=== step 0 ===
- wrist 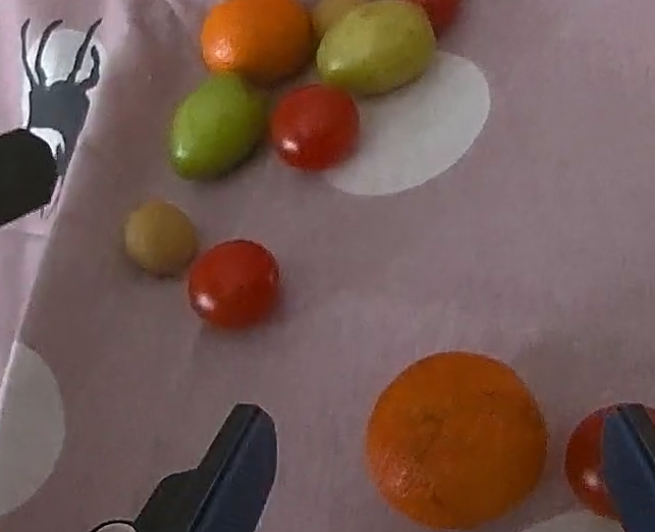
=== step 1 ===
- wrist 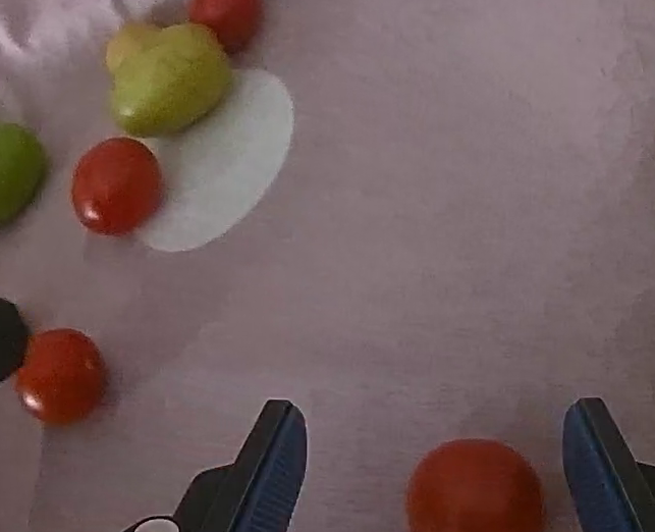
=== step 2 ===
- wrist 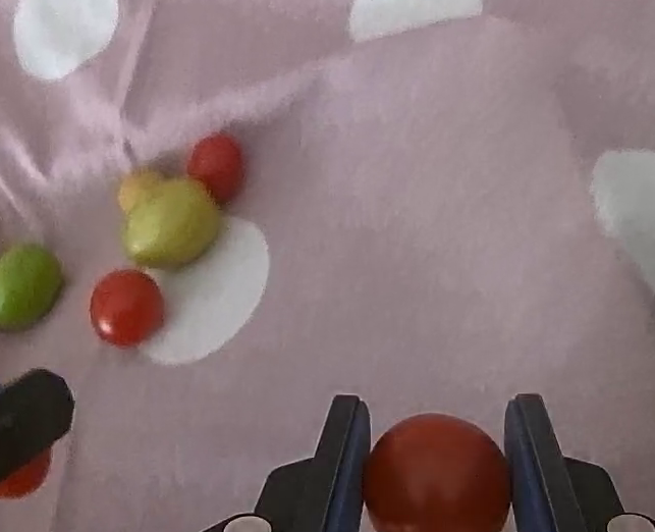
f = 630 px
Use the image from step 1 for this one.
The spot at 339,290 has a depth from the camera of 164 mm.
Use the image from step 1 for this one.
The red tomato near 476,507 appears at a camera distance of 109 mm.
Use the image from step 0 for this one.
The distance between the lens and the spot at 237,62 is 239 mm.
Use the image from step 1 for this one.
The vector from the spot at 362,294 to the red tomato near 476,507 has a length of 67 mm.
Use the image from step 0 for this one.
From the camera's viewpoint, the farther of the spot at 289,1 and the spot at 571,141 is the spot at 289,1.
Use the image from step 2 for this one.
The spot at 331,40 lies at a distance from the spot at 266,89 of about 53 mm.
